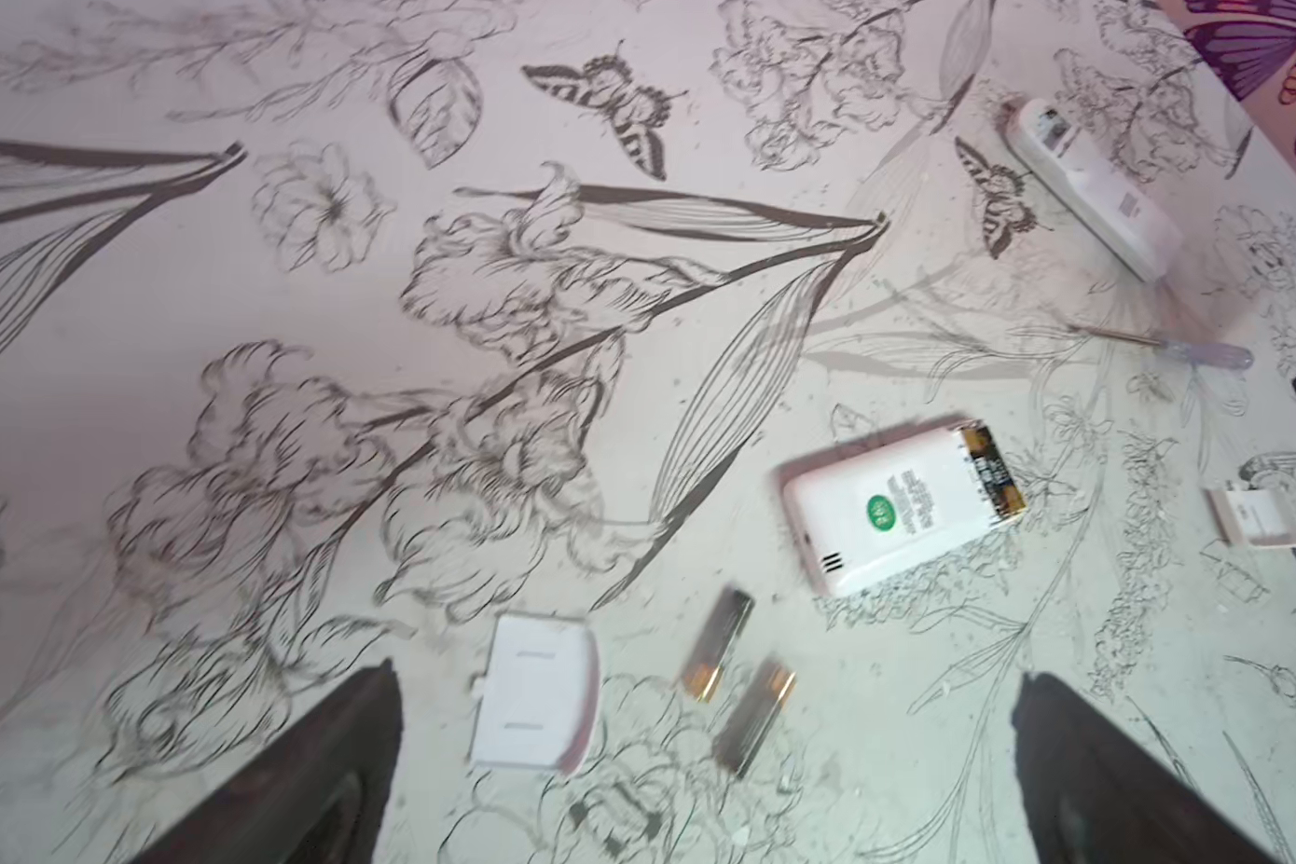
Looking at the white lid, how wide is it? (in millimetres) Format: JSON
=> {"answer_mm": 44}
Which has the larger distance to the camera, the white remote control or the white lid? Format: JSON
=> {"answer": "white remote control"}
